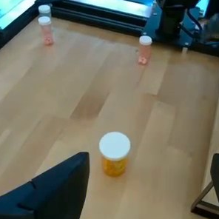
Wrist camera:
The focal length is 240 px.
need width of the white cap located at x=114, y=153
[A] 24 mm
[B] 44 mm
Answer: [B] 44 mm
